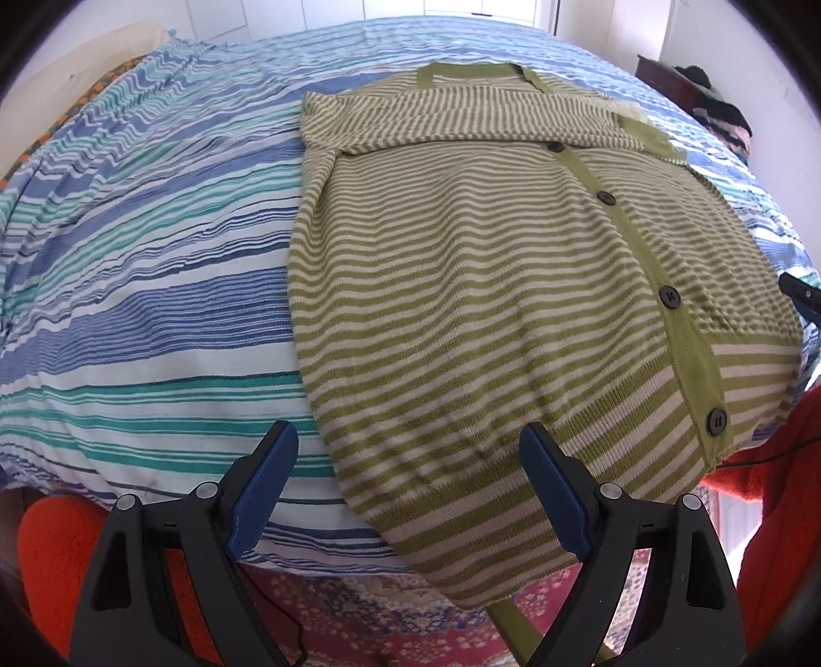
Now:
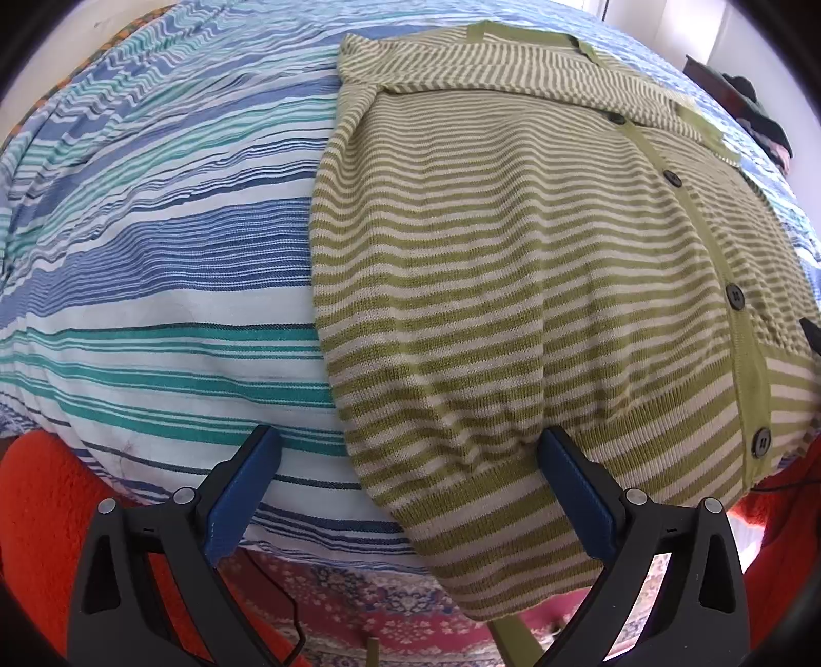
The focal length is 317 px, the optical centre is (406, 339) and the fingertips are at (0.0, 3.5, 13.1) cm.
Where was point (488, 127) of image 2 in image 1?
[432, 182]
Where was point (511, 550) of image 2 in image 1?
[479, 546]
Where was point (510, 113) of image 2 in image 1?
[452, 164]
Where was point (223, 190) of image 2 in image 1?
[213, 260]
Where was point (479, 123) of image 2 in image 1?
[423, 179]
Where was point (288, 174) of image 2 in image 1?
[267, 245]
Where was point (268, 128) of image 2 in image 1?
[244, 198]
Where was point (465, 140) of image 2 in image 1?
[411, 199]
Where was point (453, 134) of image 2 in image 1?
[401, 194]
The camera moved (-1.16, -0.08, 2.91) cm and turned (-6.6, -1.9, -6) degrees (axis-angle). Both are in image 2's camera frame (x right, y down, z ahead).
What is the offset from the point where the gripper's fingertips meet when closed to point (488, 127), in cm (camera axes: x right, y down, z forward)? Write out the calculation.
In image 1: (432, 182)
Lens distortion: too large to triangulate
Depth: about 14.6 cm
Right of the camera: about 4.7 cm
Down from the camera: about -12.0 cm
From the fingertips = (right, down, depth) - fingertips = (4.7, -12.0, 14.6) - (0.0, 3.5, 13.1) = (4.7, -15.5, 1.5) cm
Is that point where the fingertips would close? no
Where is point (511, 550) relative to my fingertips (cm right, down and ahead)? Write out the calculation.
In image 1: (479, 546)
Lens distortion: too large to triangulate
Depth: about 8.4 cm
Right of the camera: about 3.5 cm
Down from the camera: about 7.0 cm
From the fingertips = (right, down, depth) - fingertips = (3.5, 7.0, 8.4) - (0.0, 3.5, 13.1) = (3.5, 3.5, -4.7) cm
Is that point where the fingertips would close? no
